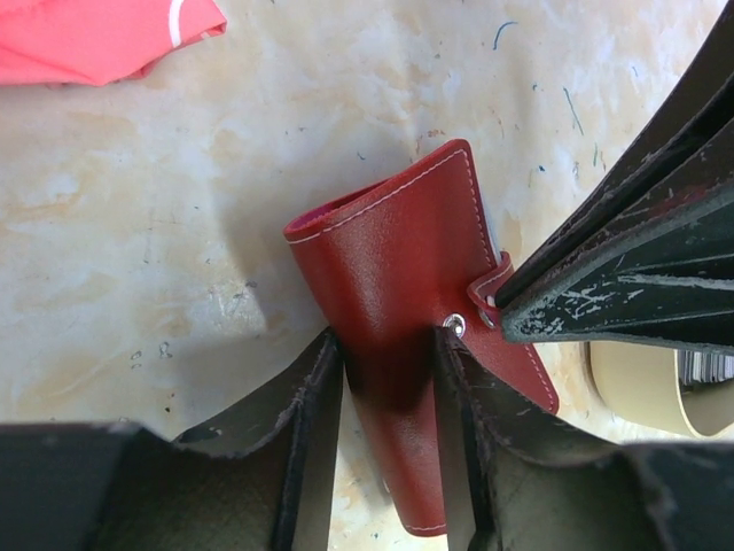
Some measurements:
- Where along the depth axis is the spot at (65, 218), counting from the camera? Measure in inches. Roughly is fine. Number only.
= 5
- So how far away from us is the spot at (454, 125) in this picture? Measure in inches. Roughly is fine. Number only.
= 7
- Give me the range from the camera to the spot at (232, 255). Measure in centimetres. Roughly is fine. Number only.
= 14
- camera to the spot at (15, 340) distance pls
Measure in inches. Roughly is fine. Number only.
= 4
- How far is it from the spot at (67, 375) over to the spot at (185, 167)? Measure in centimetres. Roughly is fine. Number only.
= 6
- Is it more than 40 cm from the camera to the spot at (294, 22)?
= No.
